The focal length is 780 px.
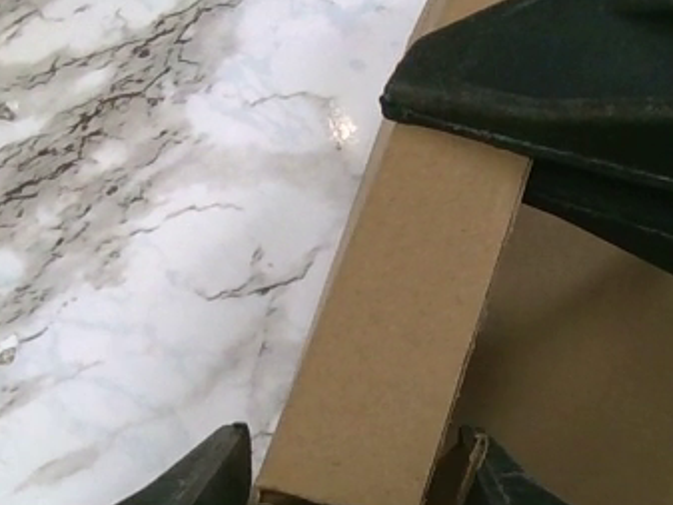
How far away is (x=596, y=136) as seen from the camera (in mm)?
112

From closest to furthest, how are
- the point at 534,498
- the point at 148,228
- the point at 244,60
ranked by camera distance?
the point at 534,498 < the point at 148,228 < the point at 244,60

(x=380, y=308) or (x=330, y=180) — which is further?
(x=330, y=180)

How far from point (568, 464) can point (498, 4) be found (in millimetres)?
115

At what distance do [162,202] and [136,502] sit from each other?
0.122m

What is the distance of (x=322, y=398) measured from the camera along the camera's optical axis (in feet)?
0.375

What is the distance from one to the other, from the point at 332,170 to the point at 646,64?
11.8cm

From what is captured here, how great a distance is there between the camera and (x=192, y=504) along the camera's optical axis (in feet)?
0.338

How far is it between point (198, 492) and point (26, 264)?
0.118 m

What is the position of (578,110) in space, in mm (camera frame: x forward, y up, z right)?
(112, 20, 34)

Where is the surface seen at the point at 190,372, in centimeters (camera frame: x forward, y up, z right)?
(19.5, -3.0, -3.6)

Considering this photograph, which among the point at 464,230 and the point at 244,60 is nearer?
the point at 464,230

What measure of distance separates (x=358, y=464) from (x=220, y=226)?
0.379ft

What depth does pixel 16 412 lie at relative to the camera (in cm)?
18.8

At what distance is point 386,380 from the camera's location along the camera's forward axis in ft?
0.375

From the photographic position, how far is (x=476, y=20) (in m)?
0.130

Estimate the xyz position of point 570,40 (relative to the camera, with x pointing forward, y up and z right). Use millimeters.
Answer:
(121, 32, 36)

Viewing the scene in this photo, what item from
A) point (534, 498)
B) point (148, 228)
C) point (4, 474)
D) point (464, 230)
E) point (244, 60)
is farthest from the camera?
point (244, 60)

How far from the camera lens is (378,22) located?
0.246 metres

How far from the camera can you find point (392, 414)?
112 mm

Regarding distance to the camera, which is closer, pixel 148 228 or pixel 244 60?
pixel 148 228

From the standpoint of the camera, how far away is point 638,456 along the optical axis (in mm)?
191

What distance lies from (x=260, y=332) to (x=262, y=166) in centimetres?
4.8
